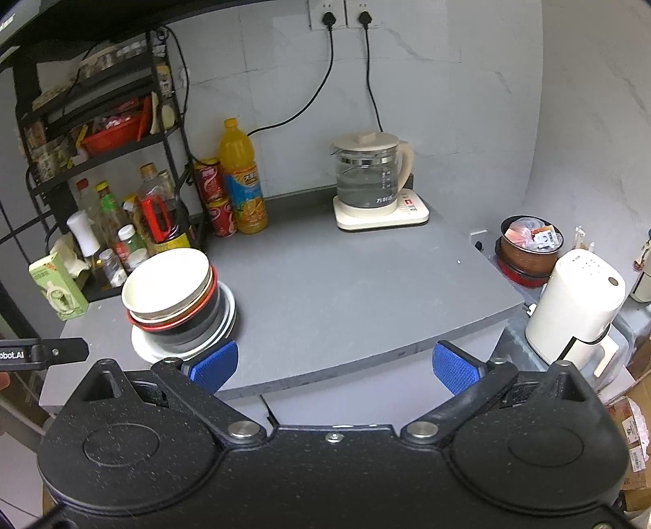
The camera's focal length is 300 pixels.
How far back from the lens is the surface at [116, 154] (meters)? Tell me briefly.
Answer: The depth of the surface at [116, 154] is 0.44 meters.
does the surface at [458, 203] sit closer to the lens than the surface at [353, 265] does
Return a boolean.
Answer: false
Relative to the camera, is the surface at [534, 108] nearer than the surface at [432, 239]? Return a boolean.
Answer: false
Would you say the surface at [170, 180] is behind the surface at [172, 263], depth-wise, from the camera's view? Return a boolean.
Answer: true
